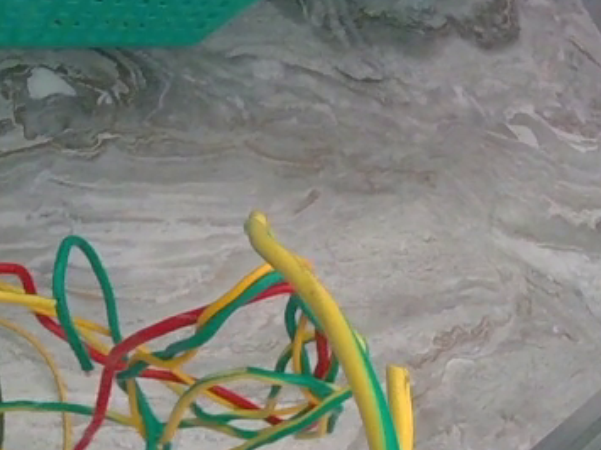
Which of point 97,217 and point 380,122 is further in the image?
point 380,122

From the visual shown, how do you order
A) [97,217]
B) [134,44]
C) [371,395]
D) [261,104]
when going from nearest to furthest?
[371,395]
[97,217]
[134,44]
[261,104]

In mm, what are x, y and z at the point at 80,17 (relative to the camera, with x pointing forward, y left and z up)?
(326, 101, 96)

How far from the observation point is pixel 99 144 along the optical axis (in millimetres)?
350

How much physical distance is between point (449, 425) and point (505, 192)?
19.7 centimetres

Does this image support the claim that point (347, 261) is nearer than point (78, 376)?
No

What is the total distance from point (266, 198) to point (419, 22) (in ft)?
0.77

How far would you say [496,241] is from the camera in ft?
1.53

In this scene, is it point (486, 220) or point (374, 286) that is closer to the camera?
point (374, 286)

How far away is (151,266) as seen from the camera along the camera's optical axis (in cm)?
33.4

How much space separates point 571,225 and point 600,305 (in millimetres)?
69

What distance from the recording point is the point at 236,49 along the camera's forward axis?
42.1 centimetres

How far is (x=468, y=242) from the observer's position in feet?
1.48

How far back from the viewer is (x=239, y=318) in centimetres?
34.4

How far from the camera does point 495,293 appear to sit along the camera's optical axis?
44.3 centimetres

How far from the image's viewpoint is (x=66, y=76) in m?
0.36

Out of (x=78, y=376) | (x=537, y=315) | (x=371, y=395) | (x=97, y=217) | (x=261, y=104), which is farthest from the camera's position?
(x=537, y=315)

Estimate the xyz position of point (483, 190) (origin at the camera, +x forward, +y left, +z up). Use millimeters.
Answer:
(482, -136, 26)

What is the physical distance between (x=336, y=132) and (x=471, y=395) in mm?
187

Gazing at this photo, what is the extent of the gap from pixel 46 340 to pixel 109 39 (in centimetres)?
15.9

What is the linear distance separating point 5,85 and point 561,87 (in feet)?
1.53

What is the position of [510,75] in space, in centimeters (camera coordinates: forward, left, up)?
(56.5, -18.3, 13.1)

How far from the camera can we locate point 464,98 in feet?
1.69
